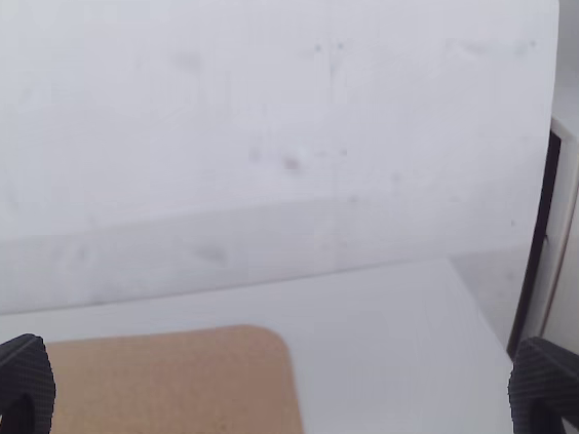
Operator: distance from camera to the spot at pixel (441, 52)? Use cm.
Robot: 55.1 cm
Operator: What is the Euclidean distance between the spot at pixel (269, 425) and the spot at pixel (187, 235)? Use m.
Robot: 0.273 m
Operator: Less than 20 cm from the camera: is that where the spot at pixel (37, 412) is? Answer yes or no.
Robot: yes
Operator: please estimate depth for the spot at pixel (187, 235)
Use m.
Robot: 0.611 m
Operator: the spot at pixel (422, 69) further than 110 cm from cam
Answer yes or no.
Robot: no
